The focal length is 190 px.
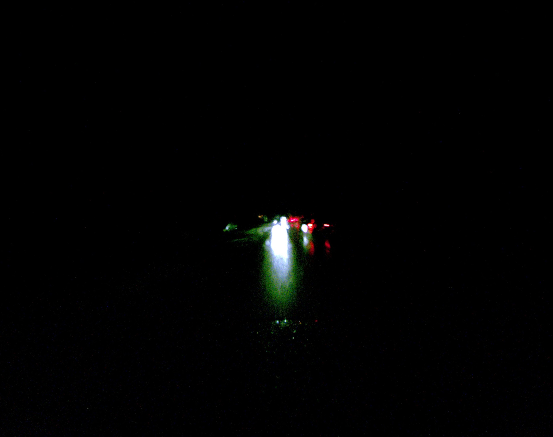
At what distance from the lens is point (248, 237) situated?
1807 centimetres

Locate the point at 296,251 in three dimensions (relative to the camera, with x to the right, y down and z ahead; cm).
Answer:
(98, 154, 984)

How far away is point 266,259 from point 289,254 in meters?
1.41

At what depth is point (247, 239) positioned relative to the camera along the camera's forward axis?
16412 mm

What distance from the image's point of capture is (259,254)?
935 centimetres

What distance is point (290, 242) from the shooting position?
1313 centimetres

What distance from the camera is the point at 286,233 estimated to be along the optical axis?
20951 mm

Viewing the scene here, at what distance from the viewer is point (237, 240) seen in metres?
16.4

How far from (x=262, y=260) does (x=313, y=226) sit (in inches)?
283

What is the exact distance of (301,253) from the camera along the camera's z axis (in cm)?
920

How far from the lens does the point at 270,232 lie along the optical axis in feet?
75.0

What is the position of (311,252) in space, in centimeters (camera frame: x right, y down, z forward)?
(161, 153, 920)

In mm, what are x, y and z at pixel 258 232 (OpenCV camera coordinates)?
(-2367, 1394, 23581)

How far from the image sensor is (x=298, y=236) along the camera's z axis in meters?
17.1
